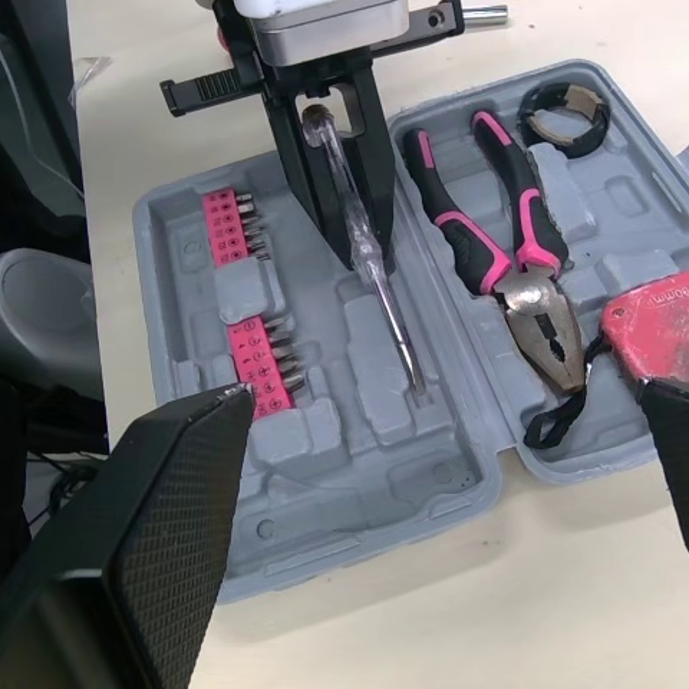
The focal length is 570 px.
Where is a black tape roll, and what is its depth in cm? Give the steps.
Location: (569, 96)
Edges: (521, 106), (607, 131)
Apparent span = sqrt((607 - 521)**2 + (131 - 106)**2) = 90 px
Physical span ~ 4.4 cm
Depth = focal length * physical span / apparent span = 570 * 4.4 / 90 = 27.9 cm
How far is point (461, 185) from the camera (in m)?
0.277
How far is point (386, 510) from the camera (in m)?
0.210
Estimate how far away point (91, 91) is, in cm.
35.7
